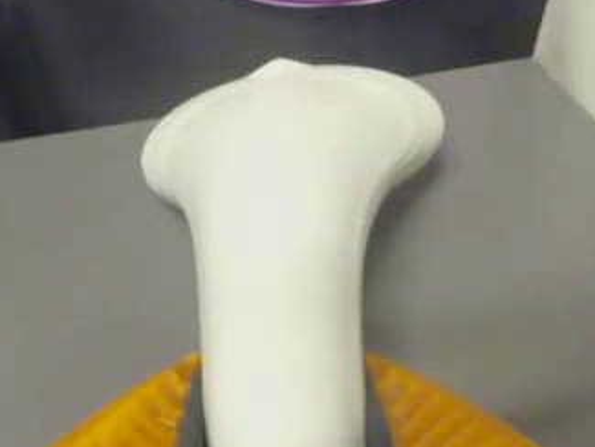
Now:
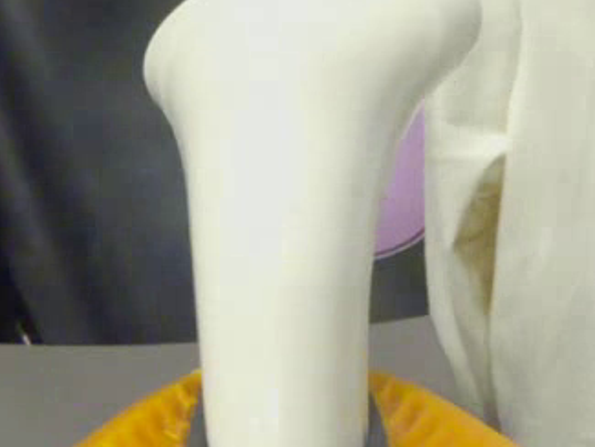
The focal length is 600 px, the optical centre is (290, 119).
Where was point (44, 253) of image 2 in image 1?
out of view
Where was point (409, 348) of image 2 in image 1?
[529, 112]
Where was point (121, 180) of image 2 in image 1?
out of view
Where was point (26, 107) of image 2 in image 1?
out of view
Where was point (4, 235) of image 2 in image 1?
out of view
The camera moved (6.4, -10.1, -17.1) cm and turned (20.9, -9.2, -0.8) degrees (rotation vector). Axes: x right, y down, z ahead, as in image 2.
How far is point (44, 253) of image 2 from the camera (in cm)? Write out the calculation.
In image 1: out of view, so can't triangulate
Depth by eye ≈ 64.0 cm
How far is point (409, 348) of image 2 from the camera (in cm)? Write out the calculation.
In image 1: (529, 112)
Lens distortion: too large to triangulate
Depth by eye ≈ 39.6 cm
